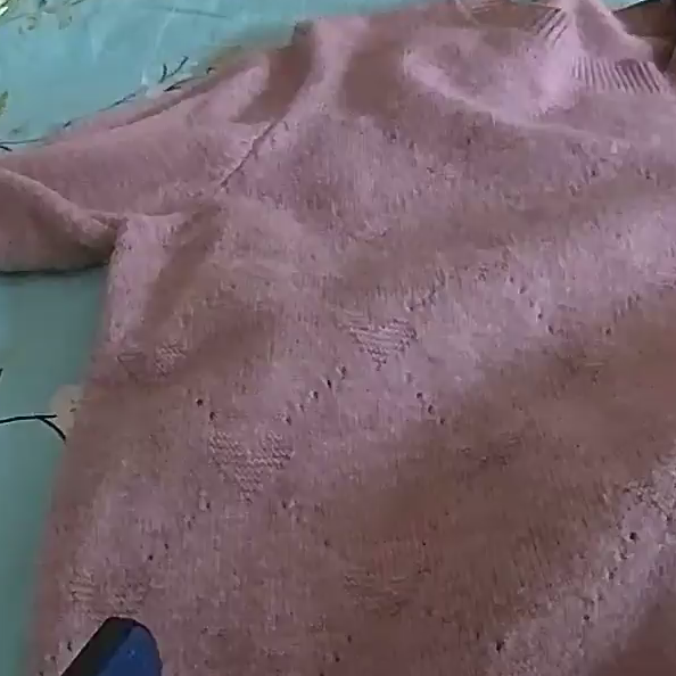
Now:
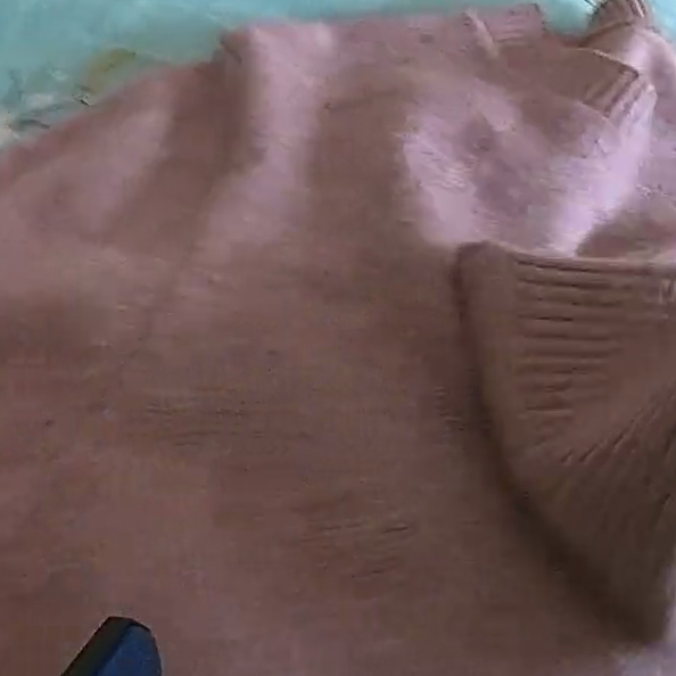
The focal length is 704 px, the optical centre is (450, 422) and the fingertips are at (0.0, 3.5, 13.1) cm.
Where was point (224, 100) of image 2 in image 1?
[299, 58]
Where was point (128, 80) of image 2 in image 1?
[238, 59]
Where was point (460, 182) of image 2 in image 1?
[440, 78]
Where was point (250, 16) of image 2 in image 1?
[314, 17]
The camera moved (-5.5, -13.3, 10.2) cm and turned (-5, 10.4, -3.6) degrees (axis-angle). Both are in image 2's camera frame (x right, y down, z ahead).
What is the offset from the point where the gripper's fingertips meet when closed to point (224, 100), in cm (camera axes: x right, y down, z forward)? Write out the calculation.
Same point in image 1: (299, 58)
Lens distortion: too large to triangulate
Estimated depth ≈ 20.7 cm
Right of the camera ≈ -7.5 cm
Down from the camera ≈ -10.6 cm
From the fingertips = (right, down, depth) - fingertips = (-7.5, -10.6, 20.7) - (0.0, 3.5, 13.1) = (-7.5, -14.1, 7.6) cm
Between the fingers? no
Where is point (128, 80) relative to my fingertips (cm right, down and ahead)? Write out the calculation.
Same point in image 1: (238, 59)
Lens distortion: too large to triangulate
Estimated depth ≈ 23.3 cm
Right of the camera ≈ -12.7 cm
Down from the camera ≈ -13.5 cm
From the fingertips = (right, down, depth) - fingertips = (-12.7, -13.5, 23.3) - (0.0, 3.5, 13.1) = (-12.7, -17.0, 10.2) cm
Between the fingers? no
